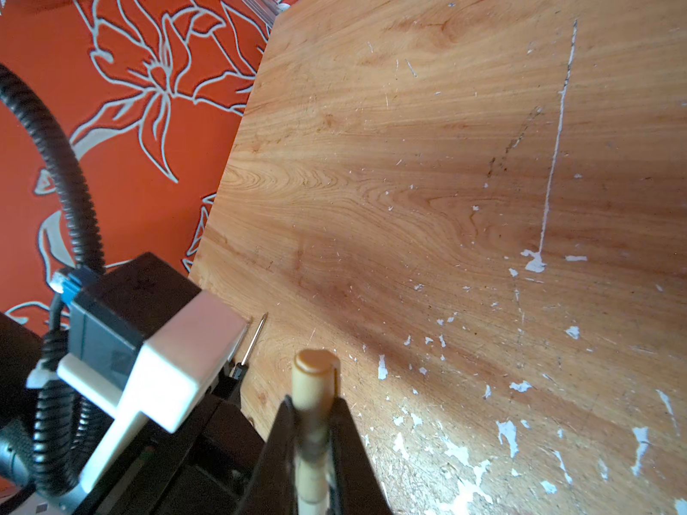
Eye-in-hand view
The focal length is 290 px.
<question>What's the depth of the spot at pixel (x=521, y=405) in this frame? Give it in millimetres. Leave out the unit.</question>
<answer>200</answer>
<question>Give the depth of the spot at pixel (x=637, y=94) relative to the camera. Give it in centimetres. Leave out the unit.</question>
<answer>20.0</answer>
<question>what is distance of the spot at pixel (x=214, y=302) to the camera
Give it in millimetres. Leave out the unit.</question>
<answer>100</answer>
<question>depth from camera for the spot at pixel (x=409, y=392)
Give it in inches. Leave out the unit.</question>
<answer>9.6</answer>
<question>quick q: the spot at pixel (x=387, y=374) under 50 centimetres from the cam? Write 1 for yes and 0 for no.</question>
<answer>1</answer>
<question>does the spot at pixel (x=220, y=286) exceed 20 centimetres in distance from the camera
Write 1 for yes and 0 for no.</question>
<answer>1</answer>
